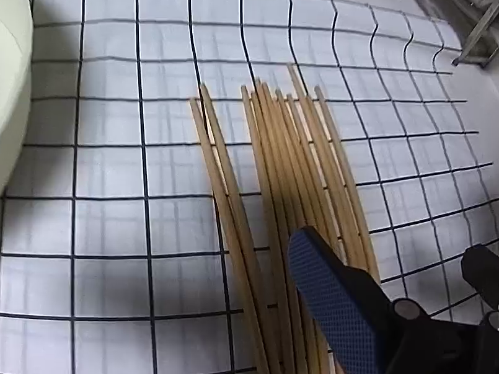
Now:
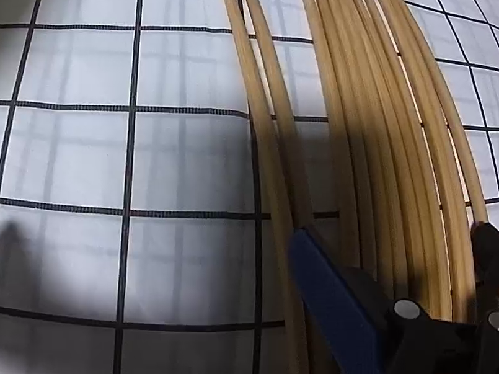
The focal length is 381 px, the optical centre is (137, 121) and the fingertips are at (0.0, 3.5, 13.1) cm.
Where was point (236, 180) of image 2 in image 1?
[208, 234]
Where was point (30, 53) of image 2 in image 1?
[78, 165]
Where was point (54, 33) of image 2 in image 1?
[91, 151]
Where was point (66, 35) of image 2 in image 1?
[99, 152]
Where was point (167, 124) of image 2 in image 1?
[166, 205]
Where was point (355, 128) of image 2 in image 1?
[278, 196]
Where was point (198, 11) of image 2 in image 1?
[179, 131]
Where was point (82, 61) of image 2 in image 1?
[111, 170]
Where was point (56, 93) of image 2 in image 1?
[99, 190]
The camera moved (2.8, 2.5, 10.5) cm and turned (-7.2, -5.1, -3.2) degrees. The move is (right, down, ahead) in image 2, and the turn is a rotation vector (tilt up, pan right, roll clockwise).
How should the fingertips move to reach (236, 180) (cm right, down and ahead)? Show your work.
Same point in image 1: (208, 234)
Lens distortion: too large to triangulate
Depth by eye ≈ 13.3 cm
Right of the camera = (x - centre x) * depth / focal length = (236 - 137) * 13.3 / 381 = 3.5 cm
Down from the camera = (y - centre y) * depth / focal length = (180 - 121) * 13.3 / 381 = 2.1 cm
Offset = (right, down, depth) - fingertips = (3.5, 2.1, 13.3) - (0.0, 3.5, 13.1) = (3.5, -1.4, 0.2) cm
Between the fingers? maybe
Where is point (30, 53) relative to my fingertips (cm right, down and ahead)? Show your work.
Same point in image 1: (78, 165)
Lens distortion: small
Corrected for the turn = (78, 165) rotated by (7.2, 5.1, 3.2) degrees = (112, 114)
Shift in x = 112 - 30 = 82 px
Pixels from centre = 112 - 137 = -25 px
Depth = (focal length * move right - pixels from centre * move ahead) / shift = (381 * 2.8 - (-25) * 10.5) / 82 = (1066.8 - (-262.5)) / 82 = 1329.3 / 82 = 16.2 cm
Right of the camera ≈ -4.7 cm
Down from the camera ≈ -3.0 cm
Offset = (right, down, depth) - fingertips = (-4.7, -3.0, 16.2) - (0.0, 3.5, 13.1) = (-4.7, -6.5, 3.1) cm
Between the fingers? no
